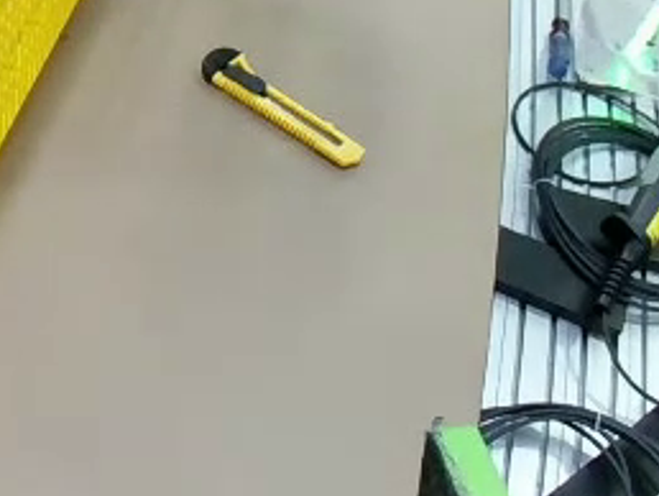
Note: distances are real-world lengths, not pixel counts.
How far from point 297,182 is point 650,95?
519 millimetres

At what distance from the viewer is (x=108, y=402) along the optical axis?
520mm

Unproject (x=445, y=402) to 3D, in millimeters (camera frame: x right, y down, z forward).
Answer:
(73, 95, 564)

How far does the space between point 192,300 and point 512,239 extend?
357mm

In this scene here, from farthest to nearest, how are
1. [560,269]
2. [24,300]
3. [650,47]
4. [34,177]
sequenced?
[650,47]
[560,269]
[34,177]
[24,300]

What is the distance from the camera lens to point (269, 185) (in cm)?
63.5

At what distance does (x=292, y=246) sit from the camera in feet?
1.997

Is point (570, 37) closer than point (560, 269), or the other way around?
point (560, 269)

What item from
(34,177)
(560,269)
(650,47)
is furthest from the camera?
(650,47)

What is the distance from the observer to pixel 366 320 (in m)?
0.587

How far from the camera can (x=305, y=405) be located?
1.783ft

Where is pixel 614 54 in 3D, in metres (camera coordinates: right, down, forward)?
(0.325, -0.208, 0.993)

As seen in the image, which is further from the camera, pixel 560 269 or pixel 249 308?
pixel 560 269

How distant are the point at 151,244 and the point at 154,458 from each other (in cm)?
14.9

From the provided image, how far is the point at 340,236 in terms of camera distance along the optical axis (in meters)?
0.622

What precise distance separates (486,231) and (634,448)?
0.223 m

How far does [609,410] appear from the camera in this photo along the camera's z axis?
75.3 centimetres

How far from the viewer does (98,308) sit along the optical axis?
1.820ft

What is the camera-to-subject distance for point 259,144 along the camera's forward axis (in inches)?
25.86

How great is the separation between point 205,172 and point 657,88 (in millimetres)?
582

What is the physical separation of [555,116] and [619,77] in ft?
0.345

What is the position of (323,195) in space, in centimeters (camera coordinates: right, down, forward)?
(-0.4, -3.6, 63.8)
